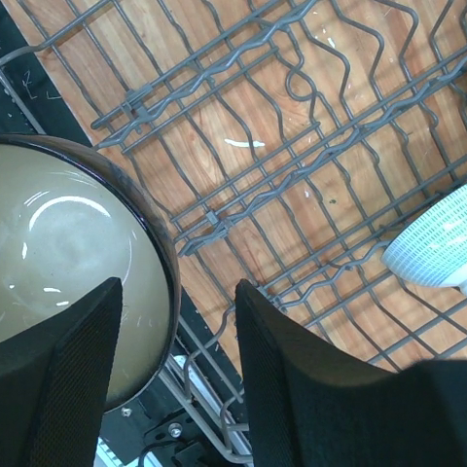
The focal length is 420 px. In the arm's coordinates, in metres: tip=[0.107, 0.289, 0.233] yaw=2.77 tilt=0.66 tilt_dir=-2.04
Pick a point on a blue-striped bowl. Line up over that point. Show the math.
Blue-striped bowl: at (457, 234)
Spot straight below the gripper: (176, 280)
Offset right in the image ≈ 0.197 m
Offset up in the image ≈ -0.011 m (as if seen from straight overhead; perspective puts the point's pixel above the landing spot)
Image right, in the arm's axes = (cos(yaw), sin(yaw)) = (cos(2.77), sin(2.77)) = (-0.932, 0.363)
Image up, in the arm's axes = (-sin(yaw), cos(yaw)) = (-0.363, -0.932)
Move = offset right * image right + offset up * image up = 0.197 * (-0.932, 0.363) + (-0.011) * (-0.363, -0.932) = (-0.180, 0.082) m
Target = tip + move = (0.107, 0.289) + (-0.180, 0.082) = (-0.073, 0.371) m
Distance to move = sqrt((-0.180)^2 + 0.082^2) = 0.198 m
Already lined up (within 0.02 m)? 0.198 >= 0.02, so no
